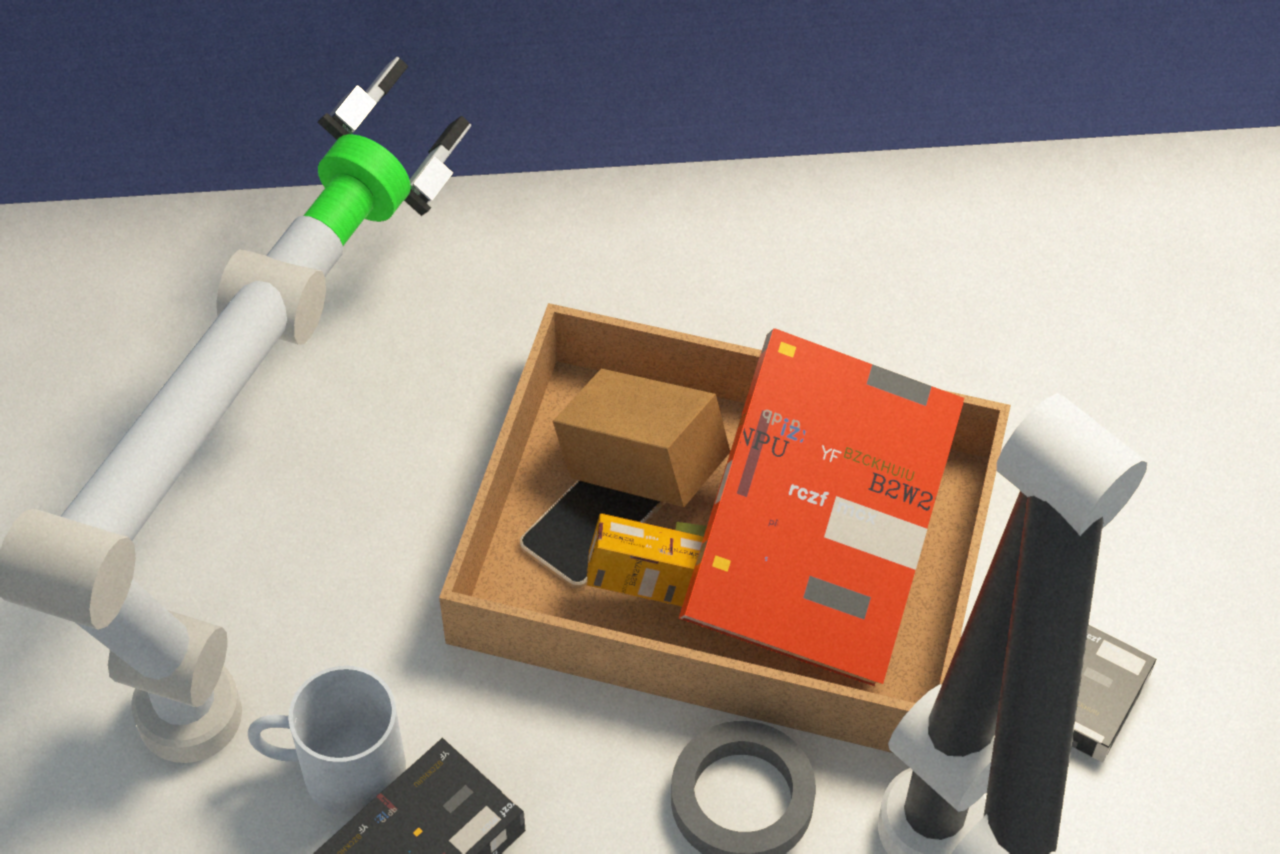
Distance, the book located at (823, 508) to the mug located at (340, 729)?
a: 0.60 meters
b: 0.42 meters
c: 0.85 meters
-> b
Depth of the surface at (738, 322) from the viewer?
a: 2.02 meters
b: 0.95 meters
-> a
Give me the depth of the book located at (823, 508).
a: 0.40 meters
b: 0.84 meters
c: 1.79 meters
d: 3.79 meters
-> c
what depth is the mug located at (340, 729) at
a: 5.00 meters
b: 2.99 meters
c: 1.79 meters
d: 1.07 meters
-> c
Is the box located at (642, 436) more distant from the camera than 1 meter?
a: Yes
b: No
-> a
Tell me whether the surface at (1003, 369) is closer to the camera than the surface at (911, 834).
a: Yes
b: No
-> b
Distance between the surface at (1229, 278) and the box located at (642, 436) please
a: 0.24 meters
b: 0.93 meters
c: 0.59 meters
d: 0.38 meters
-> c
